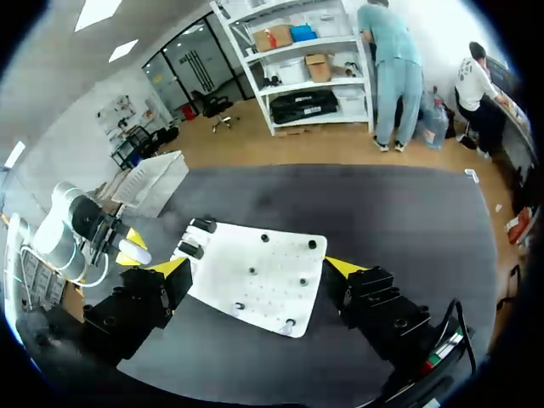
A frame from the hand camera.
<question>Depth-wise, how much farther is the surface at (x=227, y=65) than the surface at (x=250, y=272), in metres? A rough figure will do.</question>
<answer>The gap is 2.8 metres.</answer>
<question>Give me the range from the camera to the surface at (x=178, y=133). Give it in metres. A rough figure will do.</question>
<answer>Approximately 3.7 metres.</answer>
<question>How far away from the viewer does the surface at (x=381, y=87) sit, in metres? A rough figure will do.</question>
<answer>0.9 metres or so.</answer>
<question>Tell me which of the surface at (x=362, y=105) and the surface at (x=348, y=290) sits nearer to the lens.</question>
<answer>The surface at (x=348, y=290) is closer to the camera.</answer>
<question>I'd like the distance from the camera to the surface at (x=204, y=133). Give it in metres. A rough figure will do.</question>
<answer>I'd say 3.0 metres.</answer>
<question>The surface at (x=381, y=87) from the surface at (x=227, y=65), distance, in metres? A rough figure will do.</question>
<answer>They're about 3.4 metres apart.</answer>
